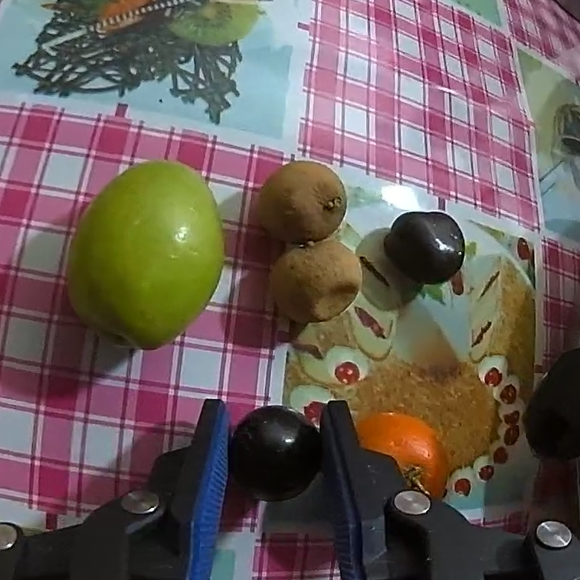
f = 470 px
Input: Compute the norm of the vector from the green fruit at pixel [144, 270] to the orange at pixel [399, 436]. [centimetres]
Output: 8.0 centimetres
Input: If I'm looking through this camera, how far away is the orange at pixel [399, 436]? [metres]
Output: 0.121 metres
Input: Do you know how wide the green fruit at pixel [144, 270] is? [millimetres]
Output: 37 millimetres
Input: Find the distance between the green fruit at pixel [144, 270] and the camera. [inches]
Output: 4.0 inches
